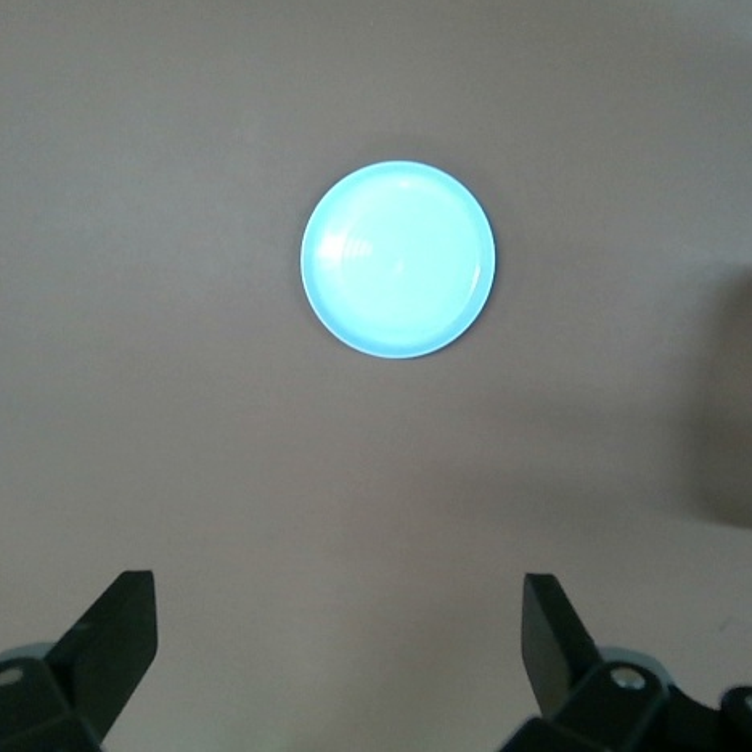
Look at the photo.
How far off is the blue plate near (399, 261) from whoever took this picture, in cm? Somewhere near 60.6 cm.
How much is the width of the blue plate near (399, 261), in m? Something like 0.186 m.
